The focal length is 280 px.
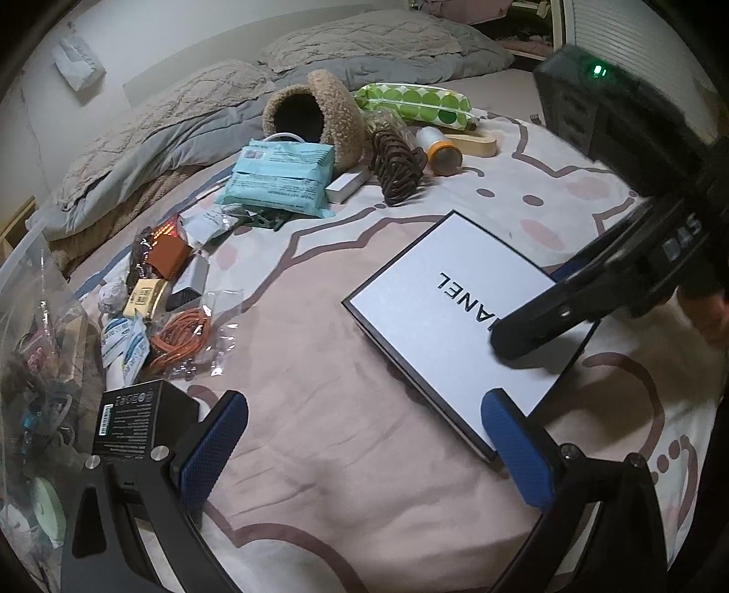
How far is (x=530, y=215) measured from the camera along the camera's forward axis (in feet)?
0.765

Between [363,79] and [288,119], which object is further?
[363,79]

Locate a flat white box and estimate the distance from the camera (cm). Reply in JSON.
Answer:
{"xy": [447, 315], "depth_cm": 13.8}

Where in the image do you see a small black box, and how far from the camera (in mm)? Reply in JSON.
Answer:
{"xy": [137, 424], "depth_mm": 135}

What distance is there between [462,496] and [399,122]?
1.175ft

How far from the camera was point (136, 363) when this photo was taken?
205 millimetres

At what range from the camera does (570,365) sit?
0.108 m

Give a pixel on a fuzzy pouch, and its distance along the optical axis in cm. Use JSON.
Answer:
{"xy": [315, 119], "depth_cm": 34.3}

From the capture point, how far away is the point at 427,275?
0.151m

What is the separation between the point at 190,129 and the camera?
0.484m

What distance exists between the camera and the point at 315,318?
0.213 meters

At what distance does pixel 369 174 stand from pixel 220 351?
0.267m

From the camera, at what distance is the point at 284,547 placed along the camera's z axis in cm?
11.9

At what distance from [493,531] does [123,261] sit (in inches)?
21.44

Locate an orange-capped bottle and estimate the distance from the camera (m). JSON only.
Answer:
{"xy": [440, 148], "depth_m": 0.279}

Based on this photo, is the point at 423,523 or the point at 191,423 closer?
the point at 423,523

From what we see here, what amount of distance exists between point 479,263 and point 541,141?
1.088 ft

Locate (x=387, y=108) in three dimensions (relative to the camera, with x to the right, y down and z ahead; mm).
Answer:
(32, -256, 282)

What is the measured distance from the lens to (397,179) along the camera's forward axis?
0.886ft

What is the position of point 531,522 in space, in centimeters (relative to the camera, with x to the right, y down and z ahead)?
(9.3, 11.5, 9.9)

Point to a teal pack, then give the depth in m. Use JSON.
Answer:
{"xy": [278, 178], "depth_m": 0.286}

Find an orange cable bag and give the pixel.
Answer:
[180, 338]
